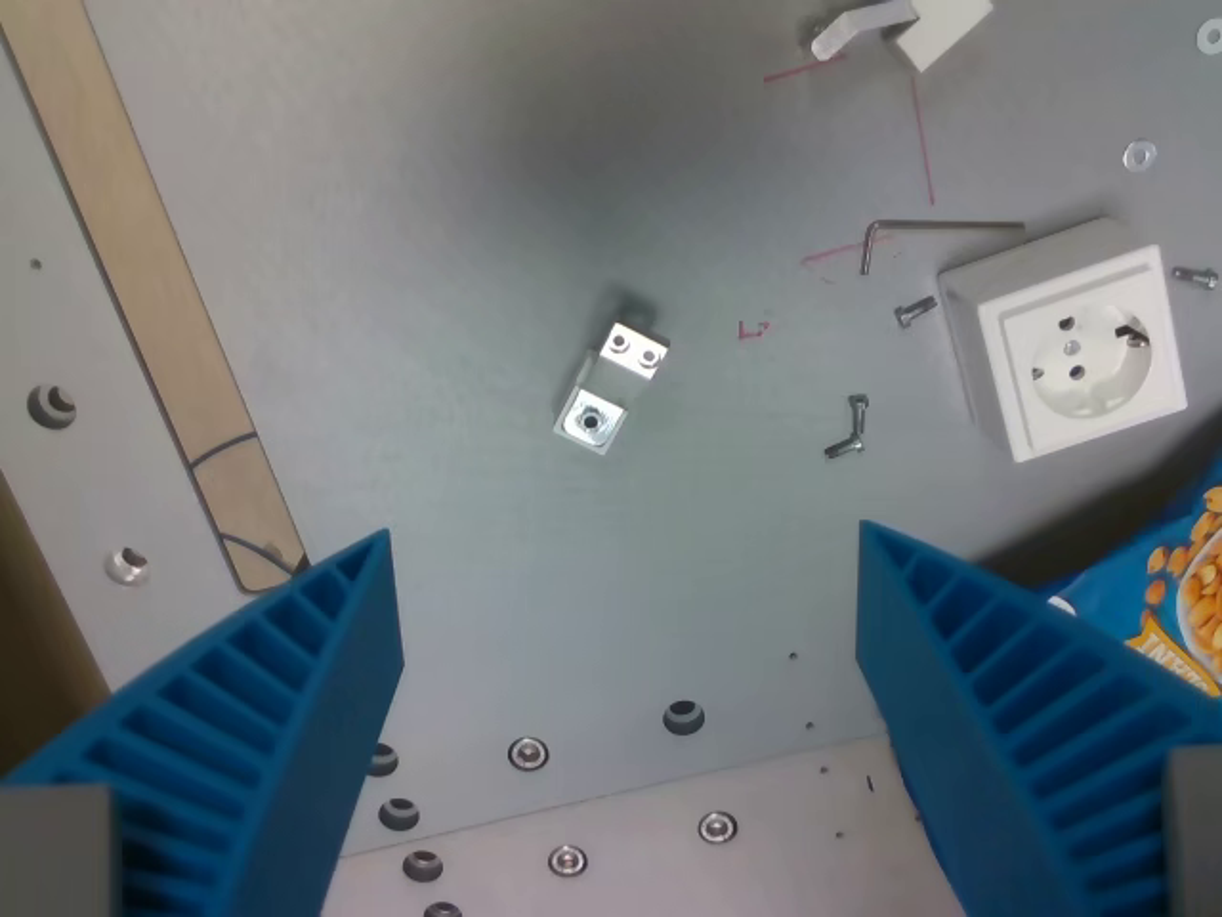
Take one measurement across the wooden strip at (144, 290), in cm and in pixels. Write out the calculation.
Real size: about 2.7 cm
Edges: (116, 302), (190, 271)
Size in the image = sqrt((190 - 116)^2 + (302 - 271)^2) = 80 px
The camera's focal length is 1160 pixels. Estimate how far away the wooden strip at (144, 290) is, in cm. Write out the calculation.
Distance from the camera = focal length * real size / size in the image = 1160 * 2.7 / 80 = 39.1 cm
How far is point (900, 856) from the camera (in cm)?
48.3
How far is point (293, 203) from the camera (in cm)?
37.3
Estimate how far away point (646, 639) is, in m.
0.44
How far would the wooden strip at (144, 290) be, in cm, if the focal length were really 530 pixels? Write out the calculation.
Distance from the camera = focal length * real size / size in the image = 530 * 2.7 / 80 = 17.9 cm
